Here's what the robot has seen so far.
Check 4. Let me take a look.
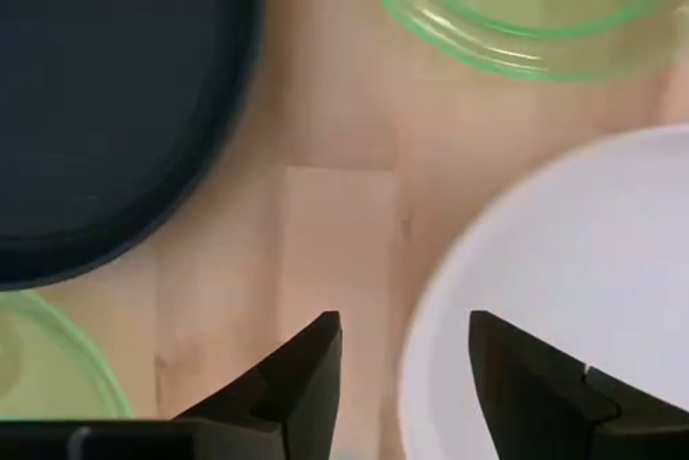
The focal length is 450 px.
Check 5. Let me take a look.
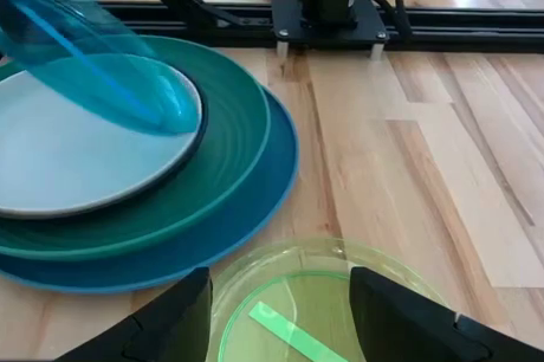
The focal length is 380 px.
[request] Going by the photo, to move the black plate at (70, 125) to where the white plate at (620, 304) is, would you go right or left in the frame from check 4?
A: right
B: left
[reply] A
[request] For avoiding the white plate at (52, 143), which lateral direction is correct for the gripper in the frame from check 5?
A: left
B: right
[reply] B
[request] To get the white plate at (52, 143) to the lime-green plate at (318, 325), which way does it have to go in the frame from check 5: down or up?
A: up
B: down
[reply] B
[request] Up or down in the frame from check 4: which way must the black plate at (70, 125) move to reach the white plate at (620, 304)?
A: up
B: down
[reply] B
